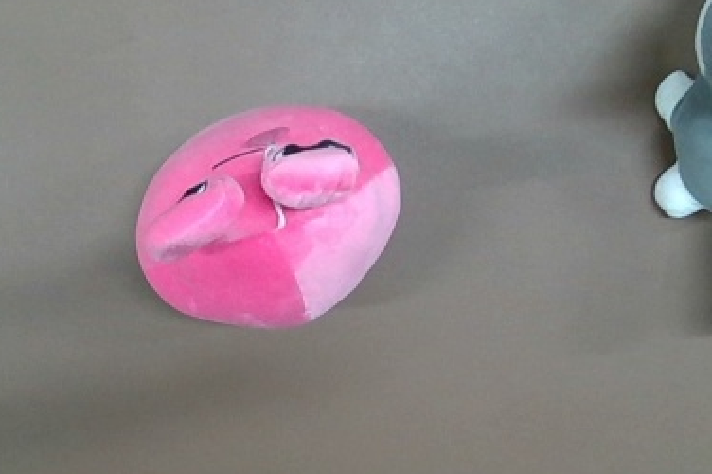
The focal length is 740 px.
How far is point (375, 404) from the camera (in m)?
0.616
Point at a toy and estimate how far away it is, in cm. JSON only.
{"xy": [267, 217], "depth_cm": 43.4}
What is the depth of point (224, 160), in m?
0.455
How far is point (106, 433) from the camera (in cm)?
62.2
